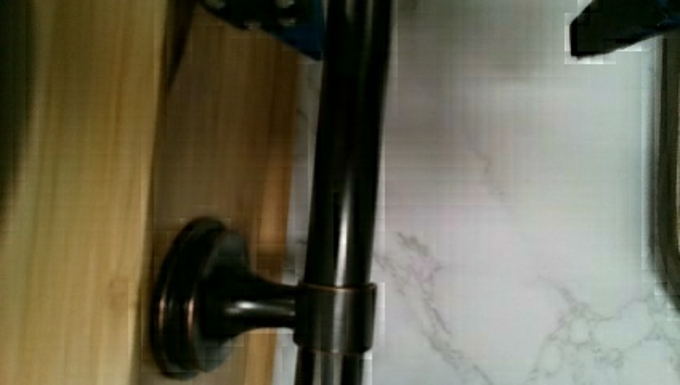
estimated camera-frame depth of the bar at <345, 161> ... 15cm
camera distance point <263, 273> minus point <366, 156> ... 7cm
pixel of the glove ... Not in view
